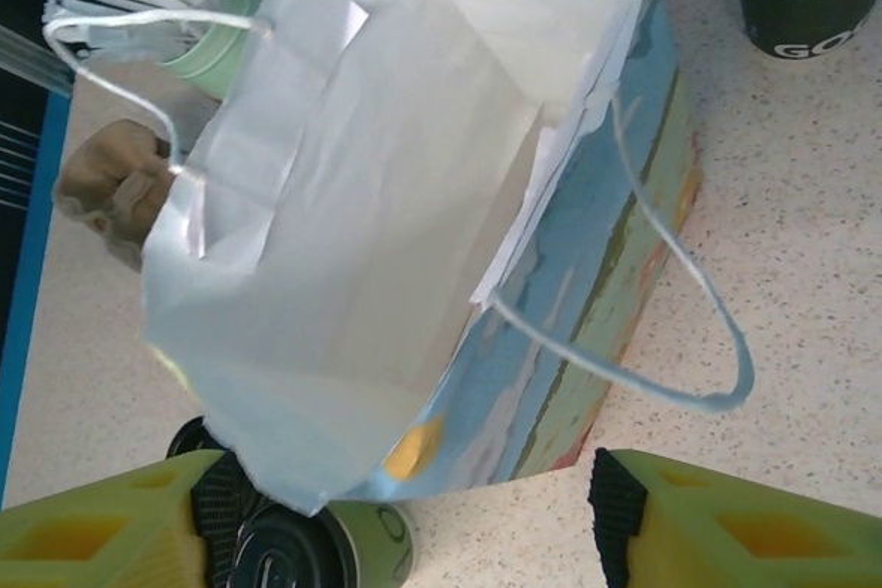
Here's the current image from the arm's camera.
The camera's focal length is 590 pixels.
**Question:** What is the depth gap between the gripper fingertips and the lid near <294, 569>, along the approach direction only (m)? Roughly is fine. Tell me briefly.
**Answer:** About 0.15 meters.

**Question:** What is the depth gap between the gripper fingertips and the cup near <345, 560>, along the approach direction only (m)? Roughly is fine. Tell me briefly.
**Answer:** About 0.15 meters.

**Question:** how much do we shift the wrist sideways to center the fingers on the lid near <294, 569>
(Unit: m) Roughly is fine. Tell me briefly.
**Answer:** Should be 0.06 meters left.

